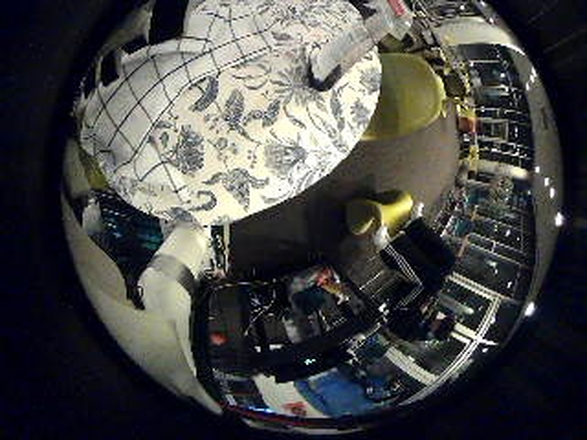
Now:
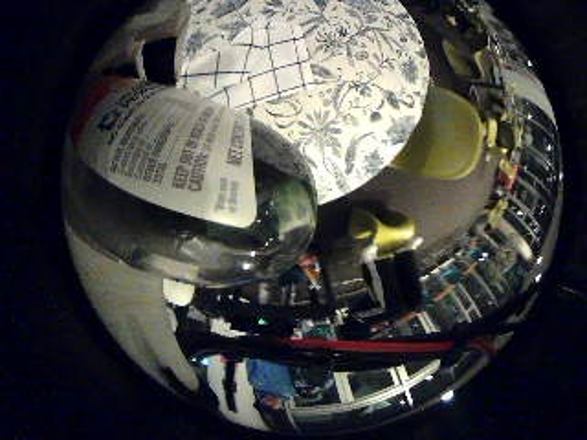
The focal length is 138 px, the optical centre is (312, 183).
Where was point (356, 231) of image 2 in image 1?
[358, 227]
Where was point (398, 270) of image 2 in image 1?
[417, 240]
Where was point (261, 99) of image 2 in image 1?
[226, 65]
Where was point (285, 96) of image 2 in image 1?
[251, 58]
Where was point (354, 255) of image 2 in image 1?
[366, 249]
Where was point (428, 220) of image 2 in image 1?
[417, 188]
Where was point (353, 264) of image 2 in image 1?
[369, 260]
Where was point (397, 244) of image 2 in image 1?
[403, 218]
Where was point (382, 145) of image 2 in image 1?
[361, 95]
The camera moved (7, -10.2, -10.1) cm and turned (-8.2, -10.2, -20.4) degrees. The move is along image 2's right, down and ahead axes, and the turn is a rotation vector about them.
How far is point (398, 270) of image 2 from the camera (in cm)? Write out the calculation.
Match in image 1: (417, 240)
Lens distortion: too large to triangulate
Depth by eye ≈ 92.9 cm
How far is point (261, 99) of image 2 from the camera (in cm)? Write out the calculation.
Match in image 1: (226, 65)
Lens distortion: too large to triangulate
Depth by eye ≈ 26.7 cm
